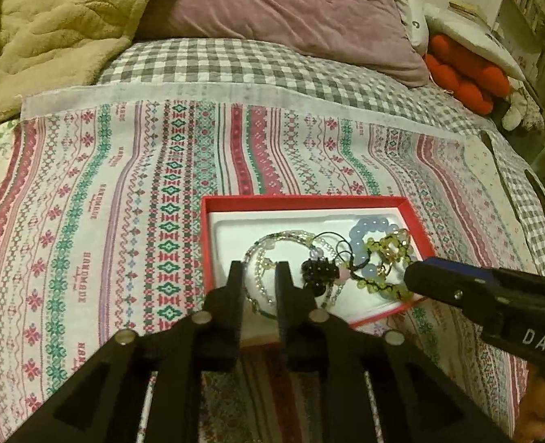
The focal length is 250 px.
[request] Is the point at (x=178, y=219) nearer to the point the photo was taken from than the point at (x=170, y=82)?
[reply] yes
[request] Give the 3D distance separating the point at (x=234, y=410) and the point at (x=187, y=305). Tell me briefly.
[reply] It's about 8.1 cm.
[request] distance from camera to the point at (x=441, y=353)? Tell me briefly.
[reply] About 17.6 cm from the camera.
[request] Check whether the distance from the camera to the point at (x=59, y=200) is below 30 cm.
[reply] yes
